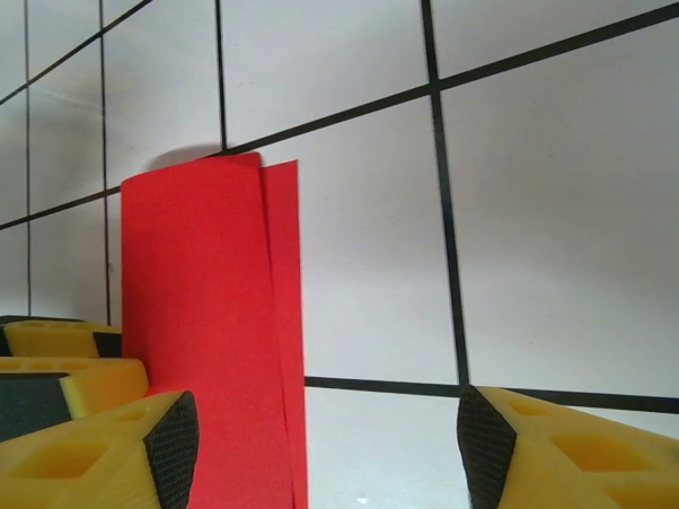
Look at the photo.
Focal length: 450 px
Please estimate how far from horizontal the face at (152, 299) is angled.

about 9°

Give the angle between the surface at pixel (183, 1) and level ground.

about 0°

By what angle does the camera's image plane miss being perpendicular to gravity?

about 32°

